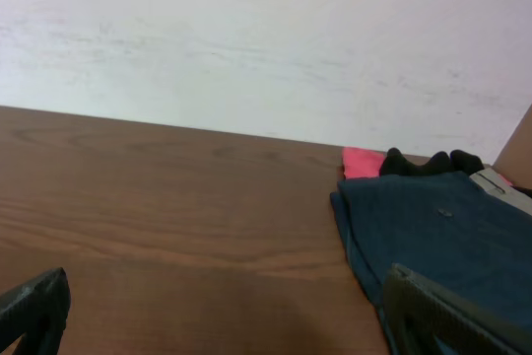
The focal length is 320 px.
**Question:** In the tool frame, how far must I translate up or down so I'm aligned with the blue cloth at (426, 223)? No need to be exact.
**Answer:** down 12 centimetres

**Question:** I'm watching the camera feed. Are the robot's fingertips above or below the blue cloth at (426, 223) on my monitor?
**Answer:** below

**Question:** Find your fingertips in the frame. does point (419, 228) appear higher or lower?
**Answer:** higher

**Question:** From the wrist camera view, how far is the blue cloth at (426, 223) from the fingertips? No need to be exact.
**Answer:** 34 centimetres

